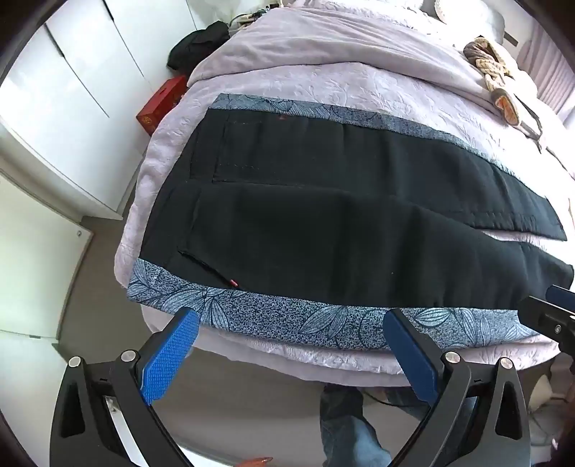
| farther target (the red box at pixel (161, 104), the blue leaf-print cloth at pixel (287, 323)) | the red box |
| farther target (the point at (358, 77), the point at (354, 279)) | the point at (358, 77) |
| farther target (the point at (393, 251), the point at (422, 101)) | the point at (422, 101) |
| farther target (the point at (242, 165), the point at (309, 103)) | the point at (309, 103) |
